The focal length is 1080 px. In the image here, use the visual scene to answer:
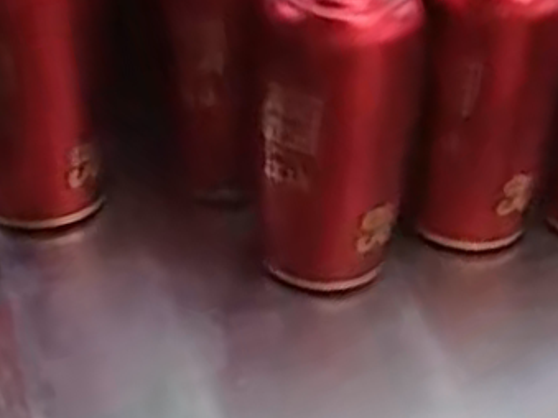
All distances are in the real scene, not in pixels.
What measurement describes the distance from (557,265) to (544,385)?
3.90 inches

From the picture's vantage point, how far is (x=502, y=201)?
1.988ft

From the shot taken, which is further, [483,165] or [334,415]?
[483,165]

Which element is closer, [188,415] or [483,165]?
[188,415]

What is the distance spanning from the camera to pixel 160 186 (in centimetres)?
65.9

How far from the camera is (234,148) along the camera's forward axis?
2.162 ft

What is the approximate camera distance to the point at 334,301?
0.592m

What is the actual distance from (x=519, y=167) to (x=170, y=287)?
20.6cm

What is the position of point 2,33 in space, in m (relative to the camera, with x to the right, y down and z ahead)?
(-0.142, -0.090, 0.557)

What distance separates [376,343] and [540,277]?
0.113 m

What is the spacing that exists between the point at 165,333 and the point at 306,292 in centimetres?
7.9

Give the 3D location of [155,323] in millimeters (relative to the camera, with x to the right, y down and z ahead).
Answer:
(-66, 62, 589)

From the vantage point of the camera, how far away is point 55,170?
0.599 meters

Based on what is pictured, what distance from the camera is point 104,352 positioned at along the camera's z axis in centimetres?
57.2

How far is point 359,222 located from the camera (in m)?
0.562

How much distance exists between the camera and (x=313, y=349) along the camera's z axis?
56.8 cm

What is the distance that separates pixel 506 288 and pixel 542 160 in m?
0.077

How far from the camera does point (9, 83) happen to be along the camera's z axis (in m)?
0.581

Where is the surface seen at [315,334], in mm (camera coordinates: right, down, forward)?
(19, 67, 576)

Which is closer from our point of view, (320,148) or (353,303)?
(320,148)

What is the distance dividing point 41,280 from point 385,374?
0.200 metres
